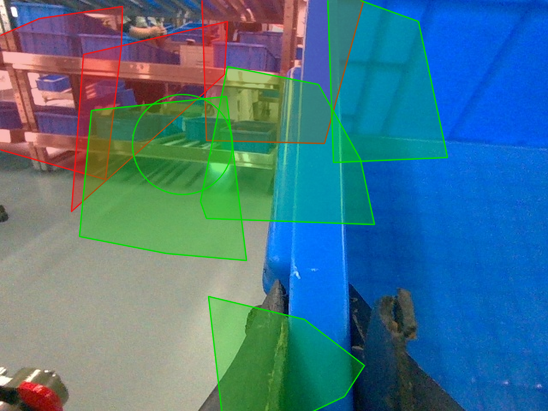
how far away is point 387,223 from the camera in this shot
27.8 centimetres
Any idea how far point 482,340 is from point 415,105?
18.8 centimetres
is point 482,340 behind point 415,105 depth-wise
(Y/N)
N
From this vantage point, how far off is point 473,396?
21.7 centimetres
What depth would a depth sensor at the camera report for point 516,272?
26.5 centimetres
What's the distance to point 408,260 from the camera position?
26.2 centimetres
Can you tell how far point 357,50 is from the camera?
25.1 centimetres
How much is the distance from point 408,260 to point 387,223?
3.4 centimetres
